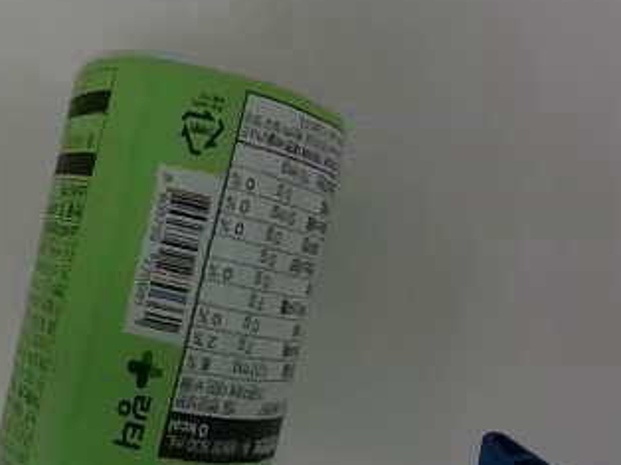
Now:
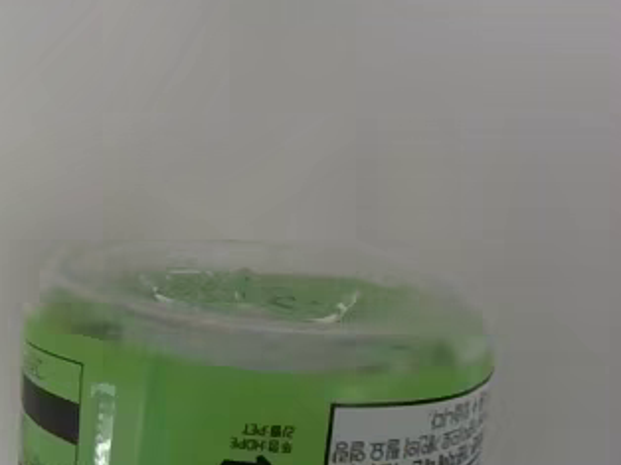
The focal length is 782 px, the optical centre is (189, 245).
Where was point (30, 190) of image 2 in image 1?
[36, 13]
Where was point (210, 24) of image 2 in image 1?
out of view
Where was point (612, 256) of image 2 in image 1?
[496, 76]
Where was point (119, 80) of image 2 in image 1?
out of view
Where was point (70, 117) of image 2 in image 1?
out of view
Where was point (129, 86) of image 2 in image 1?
out of view
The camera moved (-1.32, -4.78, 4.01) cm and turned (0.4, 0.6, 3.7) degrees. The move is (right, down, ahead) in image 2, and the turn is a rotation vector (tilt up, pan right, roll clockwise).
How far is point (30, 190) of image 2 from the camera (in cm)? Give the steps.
Same point in image 1: (36, 13)
Lens distortion: small
With the camera's turn undone = (36, 13) rotated by (-0.4, -0.6, -3.7) degrees = (13, 29)
Parallax in y = 29 − 190 = -161 px
Pixels from centre = 29 − 245 = -216 px
Depth = (focal length × move down − pixels from centre × move ahead) ÷ parallax = (782 × (-4.78) − (-216) × 4.01) ÷ (-161) = (-3737.96 − (-866.16)) ÷ (-161) = -2871.8 ÷ (-161) = 17.8 cm
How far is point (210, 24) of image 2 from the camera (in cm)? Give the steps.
Same point in image 1: out of view, so can't triangulate
Depth ≈ 17.0 cm
